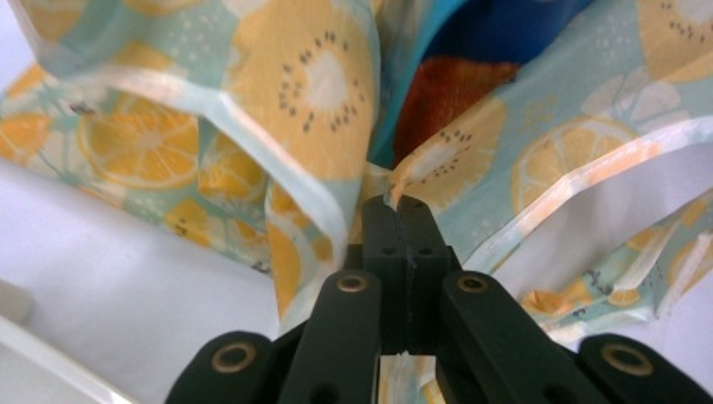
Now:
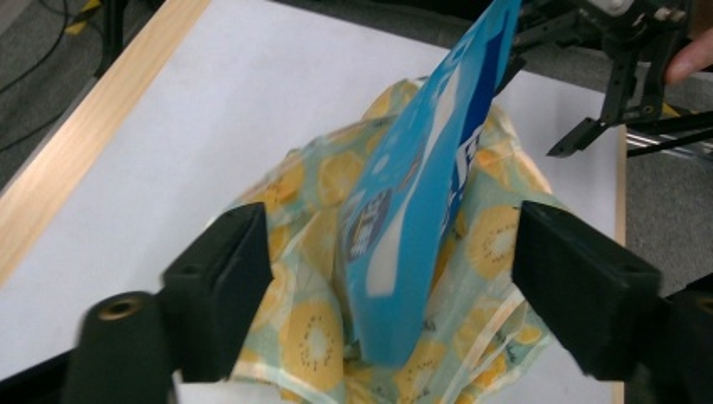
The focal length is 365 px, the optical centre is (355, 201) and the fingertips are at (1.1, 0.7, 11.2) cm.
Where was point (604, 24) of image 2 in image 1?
out of view
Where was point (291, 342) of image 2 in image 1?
[266, 54]
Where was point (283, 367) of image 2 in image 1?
[229, 93]
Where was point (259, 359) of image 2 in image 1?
[173, 67]
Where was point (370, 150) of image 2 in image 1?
out of view
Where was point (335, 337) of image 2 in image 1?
[367, 95]
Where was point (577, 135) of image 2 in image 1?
out of view
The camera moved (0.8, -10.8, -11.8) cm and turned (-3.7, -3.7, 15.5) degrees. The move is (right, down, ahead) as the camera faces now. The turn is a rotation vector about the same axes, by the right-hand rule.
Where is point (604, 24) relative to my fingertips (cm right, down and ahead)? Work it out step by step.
In image 1: out of view, so can't triangulate
Depth ≈ 24.1 cm
Right of the camera ≈ 16.6 cm
Down from the camera ≈ -11.8 cm
Offset = (right, down, depth) - fingertips = (16.6, -11.8, 24.1) - (1.1, 0.7, 11.2) = (15.5, -12.5, 12.9) cm
If I closed now, would that point be between the fingertips? no
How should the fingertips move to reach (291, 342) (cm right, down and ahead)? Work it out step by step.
In image 1: (266, 54)
Lens distortion: small
With the camera's turn undone = (266, 54) rotated by (3.7, 3.7, -15.5) degrees = (249, 56)
Shift in y = 56 - 342 = -286 px
Pixels from centre = 56 - 201 = -145 px
Depth = (focal length * move down - pixels from centre * move ahead) / shift = (365 * (-10.8) - (-145) * (-11.8)) / (-286) = (-3942 - 1711) / (-286) = -5653 / (-286) = 19.8 cm
Right of the camera = (x - centre x) * depth / focal length = (291 - 355) * 19.8 / 365 = -3.5 cm
Down from the camera = (y - centre y) * depth / focal length = (342 - 201) * 19.8 / 365 = 7.6 cm
Offset = (right, down, depth) - fingertips = (-3.5, 7.6, 19.8) - (1.1, 0.7, 11.2) = (-4.6, 6.9, 8.6) cm
If I closed now, would that point be between the fingertips? no
